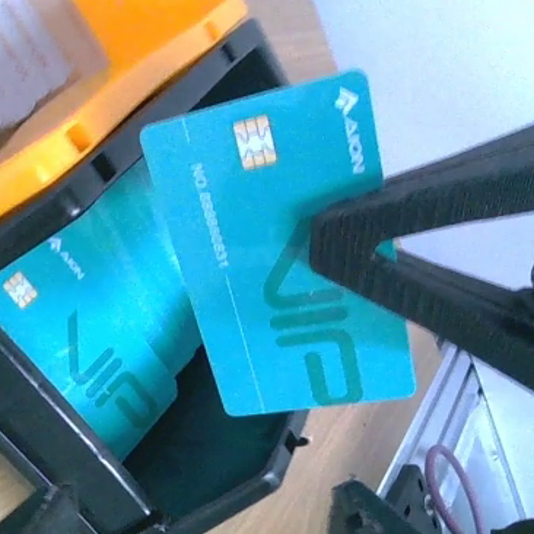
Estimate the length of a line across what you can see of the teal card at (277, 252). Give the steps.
Actual span ≈ 8.2 cm
Endpoints: (251, 96), (304, 407)
Apparent span = √((304 - 251)² + (407 - 96)²) = 315 px
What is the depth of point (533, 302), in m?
0.14
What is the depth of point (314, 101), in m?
0.13
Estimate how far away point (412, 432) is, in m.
0.46
